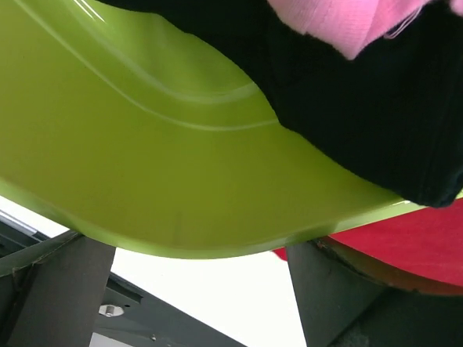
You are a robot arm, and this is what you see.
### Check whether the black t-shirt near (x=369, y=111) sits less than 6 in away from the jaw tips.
Yes.

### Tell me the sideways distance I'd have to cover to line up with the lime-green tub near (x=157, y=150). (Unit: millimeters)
18 to the left

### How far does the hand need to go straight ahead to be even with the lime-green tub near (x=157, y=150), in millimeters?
14

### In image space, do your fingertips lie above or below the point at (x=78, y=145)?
Below.

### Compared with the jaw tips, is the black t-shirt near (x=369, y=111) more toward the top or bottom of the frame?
Top.

